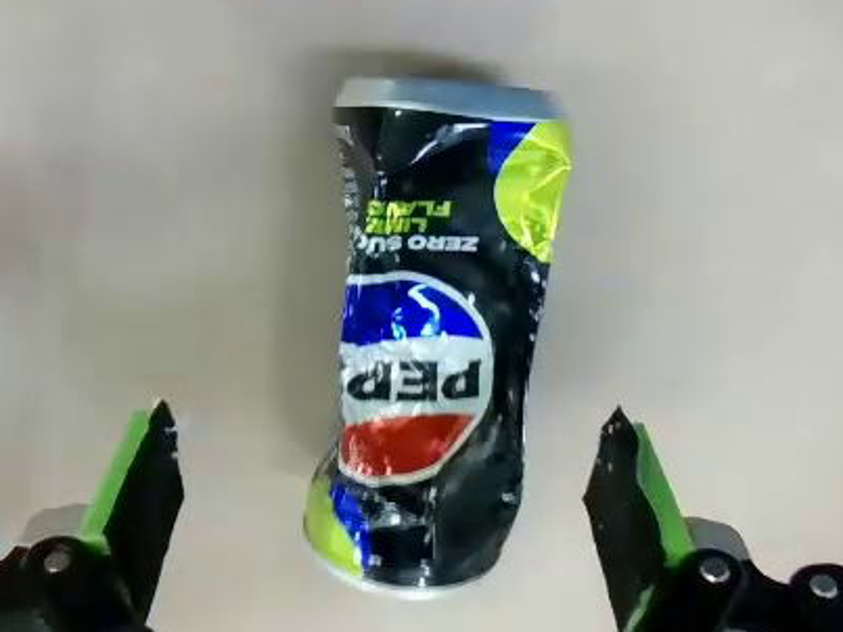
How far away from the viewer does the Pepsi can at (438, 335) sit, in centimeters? 15.2 cm.
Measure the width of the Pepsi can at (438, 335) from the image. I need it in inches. 1.6 in.
